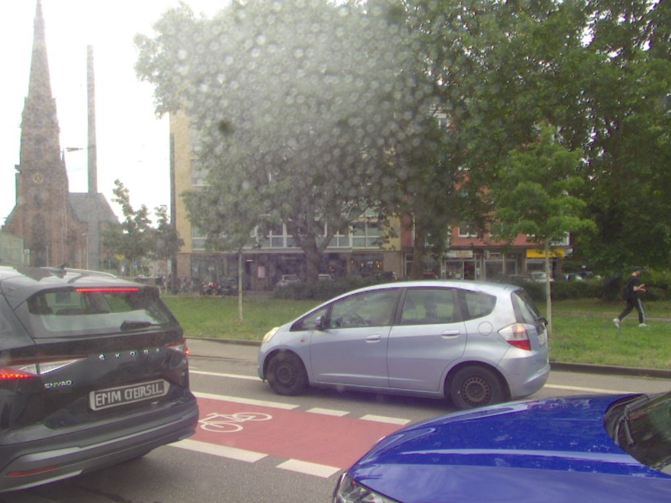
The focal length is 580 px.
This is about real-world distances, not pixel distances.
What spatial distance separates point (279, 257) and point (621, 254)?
29.2m

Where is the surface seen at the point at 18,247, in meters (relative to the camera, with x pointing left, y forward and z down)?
(22.05, 38.94, -0.33)

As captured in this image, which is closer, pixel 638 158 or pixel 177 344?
pixel 177 344

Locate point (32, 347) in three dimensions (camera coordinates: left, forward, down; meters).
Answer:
(1.73, 3.17, 0.52)

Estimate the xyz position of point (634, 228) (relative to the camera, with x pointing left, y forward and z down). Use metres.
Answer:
(-12.46, 25.43, -0.92)

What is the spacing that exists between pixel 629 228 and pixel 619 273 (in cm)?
184

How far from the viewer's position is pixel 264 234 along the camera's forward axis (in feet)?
141

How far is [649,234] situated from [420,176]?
1026 cm

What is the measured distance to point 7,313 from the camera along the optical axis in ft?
11.2

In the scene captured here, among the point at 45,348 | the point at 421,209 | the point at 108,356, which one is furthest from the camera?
the point at 421,209

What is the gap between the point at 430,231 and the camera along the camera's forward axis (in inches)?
1413

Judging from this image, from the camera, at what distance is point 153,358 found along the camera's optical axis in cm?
393

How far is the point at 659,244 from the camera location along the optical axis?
25.0m

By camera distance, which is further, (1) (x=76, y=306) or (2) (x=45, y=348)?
(1) (x=76, y=306)

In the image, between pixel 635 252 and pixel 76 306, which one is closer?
pixel 76 306

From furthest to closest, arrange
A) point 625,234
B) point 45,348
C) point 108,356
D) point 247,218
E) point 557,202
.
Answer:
point 625,234, point 247,218, point 557,202, point 108,356, point 45,348

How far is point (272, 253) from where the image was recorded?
5086 cm

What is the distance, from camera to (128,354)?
3.70 metres

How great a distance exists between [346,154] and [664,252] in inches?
539

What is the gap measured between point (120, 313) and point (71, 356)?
1.19 meters

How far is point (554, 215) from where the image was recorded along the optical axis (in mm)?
14035

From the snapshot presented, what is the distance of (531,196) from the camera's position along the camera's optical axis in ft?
43.7

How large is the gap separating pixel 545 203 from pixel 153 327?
11877mm
